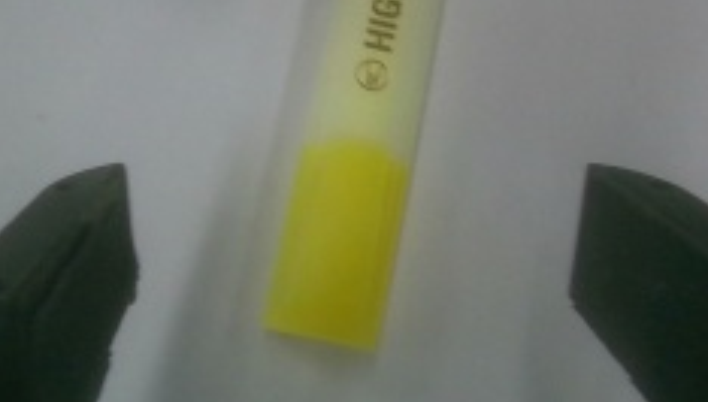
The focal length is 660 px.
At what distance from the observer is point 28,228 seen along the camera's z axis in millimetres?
74

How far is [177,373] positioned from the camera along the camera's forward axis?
13.6cm

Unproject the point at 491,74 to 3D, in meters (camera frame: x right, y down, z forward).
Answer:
(0.033, -0.031, 0.161)

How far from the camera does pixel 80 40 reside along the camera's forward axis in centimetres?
14.8

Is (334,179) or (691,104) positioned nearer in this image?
(334,179)

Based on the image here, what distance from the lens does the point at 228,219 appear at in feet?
0.47

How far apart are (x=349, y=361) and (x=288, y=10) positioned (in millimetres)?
83

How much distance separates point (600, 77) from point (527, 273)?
5.3 cm

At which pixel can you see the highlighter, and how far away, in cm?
[361, 104], 13.9 cm

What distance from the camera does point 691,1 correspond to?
17.3cm

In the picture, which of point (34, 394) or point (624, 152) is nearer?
point (34, 394)

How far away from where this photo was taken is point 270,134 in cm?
15.0

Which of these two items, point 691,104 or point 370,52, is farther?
point 691,104

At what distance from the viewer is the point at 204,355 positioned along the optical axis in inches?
5.42

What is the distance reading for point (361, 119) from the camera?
0.14 metres

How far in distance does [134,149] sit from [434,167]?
0.07 metres

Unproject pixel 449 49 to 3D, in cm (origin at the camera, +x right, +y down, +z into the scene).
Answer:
(2.3, -3.7, 16.1)

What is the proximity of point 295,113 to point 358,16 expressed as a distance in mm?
26
